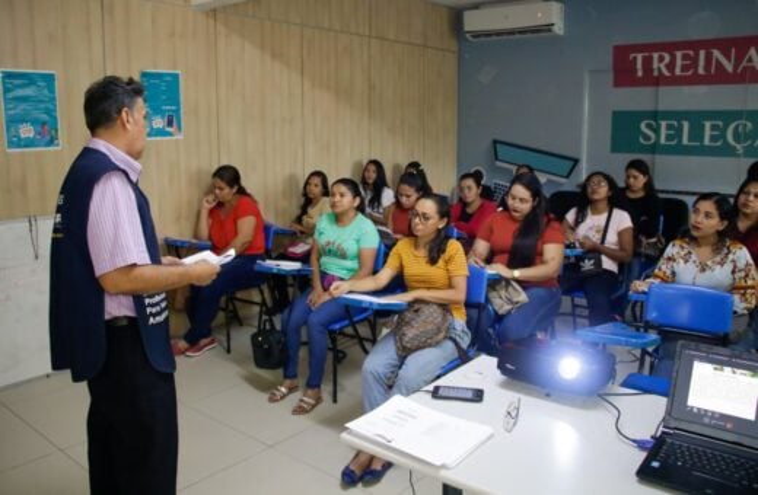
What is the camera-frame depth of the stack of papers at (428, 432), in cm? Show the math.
Opposite edges: (345, 425), (492, 434)
Real span across the view ~ 39.1 cm
Apparent span = sqrt((492 - 345)**2 + (434 - 425)**2) = 147 px
Focal length ~ 670 px
Distance from the camera = focal length * real span / apparent span = 670 * 39.1 / 147 = 178.2 cm
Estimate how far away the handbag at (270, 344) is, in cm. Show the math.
Opposite edges: (265, 319), (271, 370)
Real span across the view ~ 30.0 cm
Apparent span = sqrt((271 - 265)**2 + (370 - 319)**2) = 51 px
Distance from the camera = focal length * real span / apparent span = 670 * 30.0 / 51 = 394.1 cm
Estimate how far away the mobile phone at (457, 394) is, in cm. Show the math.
Opposite edges: (431, 391), (483, 396)
Real span across the view ~ 16.1 cm
Apparent span = sqrt((483 - 431)**2 + (396 - 391)**2) = 52 px
Distance from the camera = focal length * real span / apparent span = 670 * 16.1 / 52 = 207.4 cm
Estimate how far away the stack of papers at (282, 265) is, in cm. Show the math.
Opposite edges: (257, 262), (302, 265)
Real span across the view ~ 27.9 cm
Apparent span = sqrt((302 - 257)**2 + (265 - 262)**2) = 45 px
Distance from the camera = focal length * real span / apparent span = 670 * 27.9 / 45 = 415.4 cm
